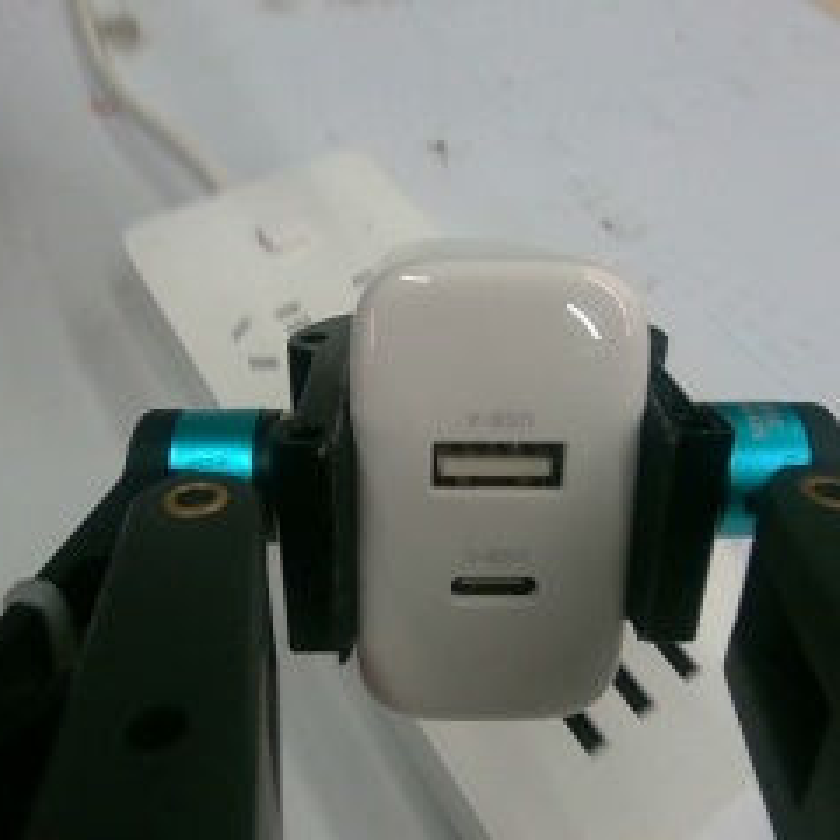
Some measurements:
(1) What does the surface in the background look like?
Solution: A whitish surface with dark marks
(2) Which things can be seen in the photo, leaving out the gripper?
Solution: A white USB charger and a white power strip with a cord
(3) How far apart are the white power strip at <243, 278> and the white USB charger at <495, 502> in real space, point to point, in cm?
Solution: 15.3cm
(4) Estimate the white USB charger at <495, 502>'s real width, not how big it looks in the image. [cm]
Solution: 3.3cm
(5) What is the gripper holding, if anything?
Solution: A white USB charger
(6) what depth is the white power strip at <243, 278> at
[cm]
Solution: 22.3cm
